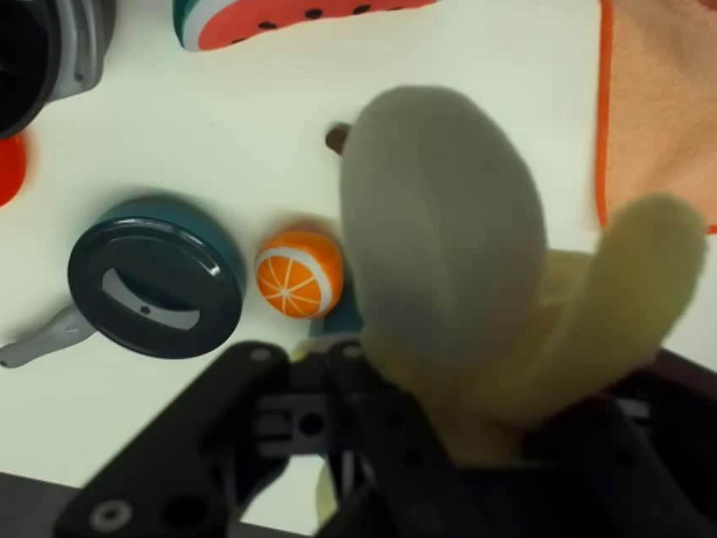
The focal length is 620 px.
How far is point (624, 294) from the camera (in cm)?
9.7
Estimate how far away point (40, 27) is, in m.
0.31
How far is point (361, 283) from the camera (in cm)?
13.2
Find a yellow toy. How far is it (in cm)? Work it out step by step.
Position in the image: (511, 326)
Edge pixels: (343, 224), (639, 367)
Size in pixels = sqrt((639 - 343)^2 + (367 - 224)^2) = 329 px
Physical size ≈ 6.2 cm
Depth = focal length * physical size / size in pixels = 620 * 6.2 / 329 = 11.7 cm
